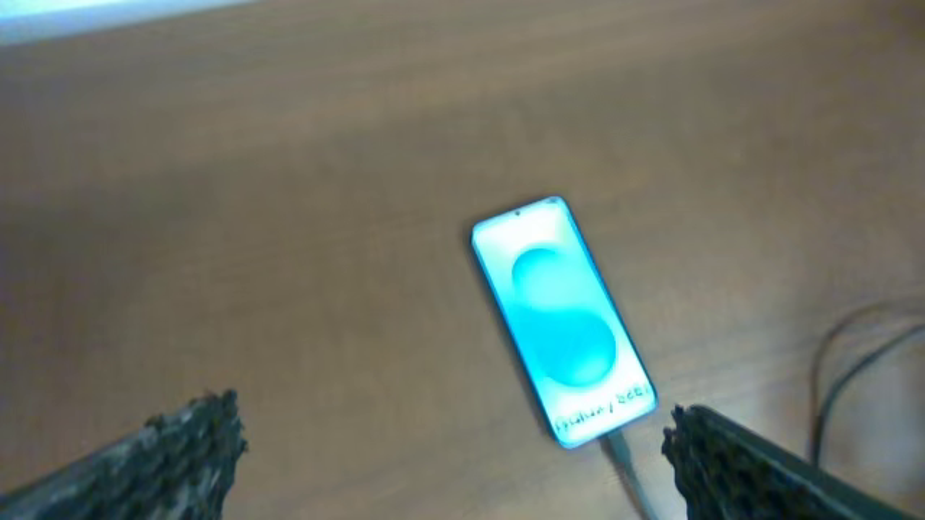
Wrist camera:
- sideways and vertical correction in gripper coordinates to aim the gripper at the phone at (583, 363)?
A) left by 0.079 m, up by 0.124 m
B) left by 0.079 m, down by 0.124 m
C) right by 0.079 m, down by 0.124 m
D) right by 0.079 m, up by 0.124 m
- C
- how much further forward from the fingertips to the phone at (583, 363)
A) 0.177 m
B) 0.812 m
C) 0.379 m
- A
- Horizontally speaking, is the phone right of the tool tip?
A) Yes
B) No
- A
